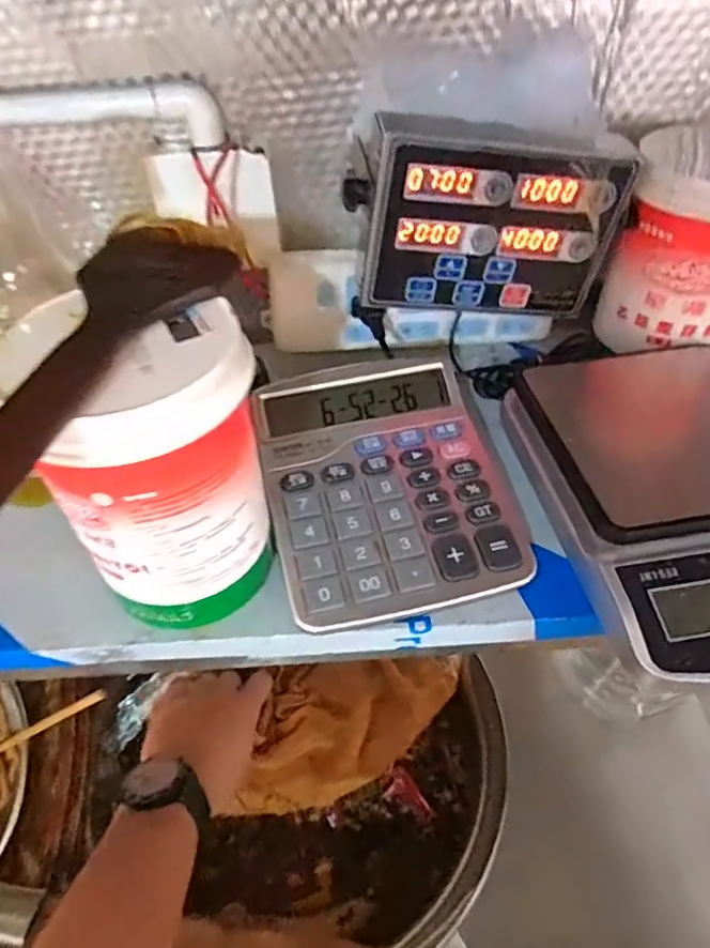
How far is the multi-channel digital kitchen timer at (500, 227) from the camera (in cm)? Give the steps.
Endpoints: (370, 215), (623, 215)
Actual span ≈ 16.9 cm
Span in pixels = 623 - 370 = 253 px
Focal length ≈ 600 px
Distance = focal length * actual span / span in pixels = 600 * 16.9 / 253 = 40.1 cm
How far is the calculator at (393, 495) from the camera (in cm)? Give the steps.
Endpoints: (361, 361), (420, 614)
Actual span ≈ 16.2 cm
Span in pixels = sqrt((420 - 361)^2 + (614 - 361)^2) = 260 px
Distance = focal length * actual span / span in pixels = 600 * 16.2 / 260 = 37.4 cm
